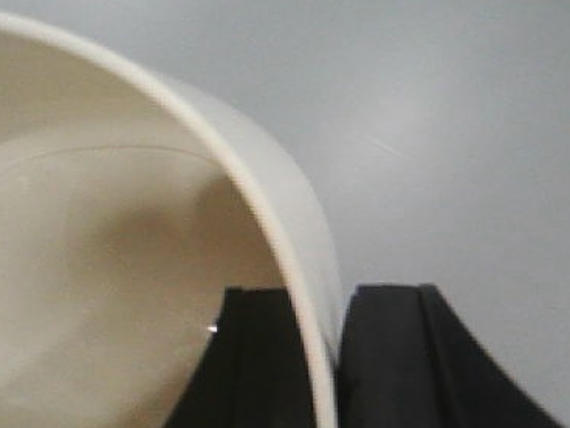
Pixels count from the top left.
- What distance separates the glossy cream-white plastic bin near (36, 300) from the camera? Measure in mm. No need to be exact.
- 179 millimetres
- Give me the range from the camera to the spot at (454, 397). Measure in mm. No need to be exact.
- 88 millimetres
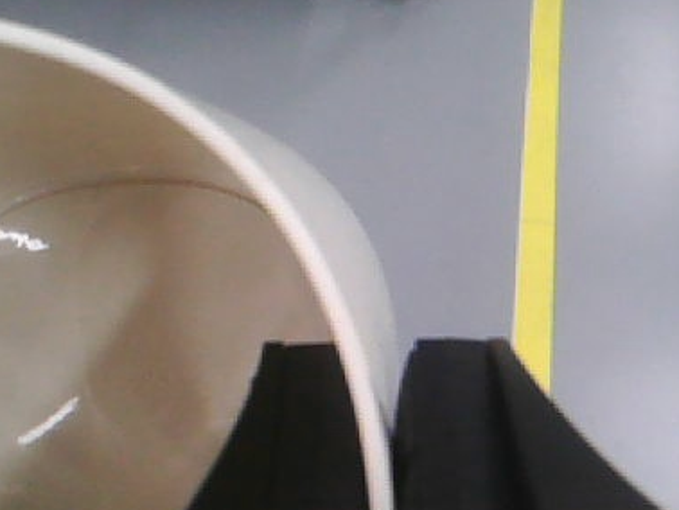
- What distance separates the white bin near (45, 320) from the camera? Measure in mm. No need to be exact.
- 205 millimetres
- Give me the range from the camera to the spot at (617, 33). Measure in mm. No need to be exact.
- 1545 millimetres
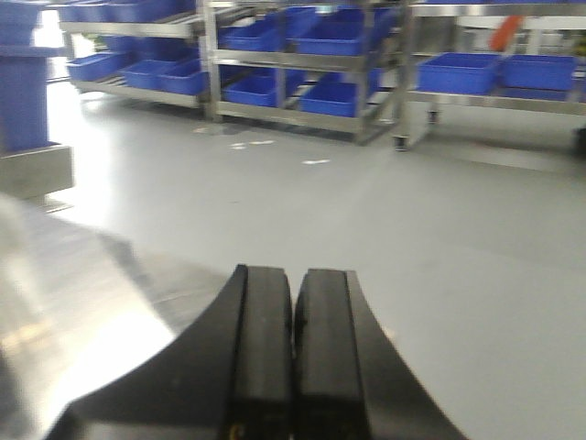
- What distance separates the spot at (229, 410) from the camera? Measure in mm. No need to be exact.
- 71 millimetres
- Give me the range from the camera to the spot at (162, 164). Measure in mm. No need to be exact.
- 2812 millimetres
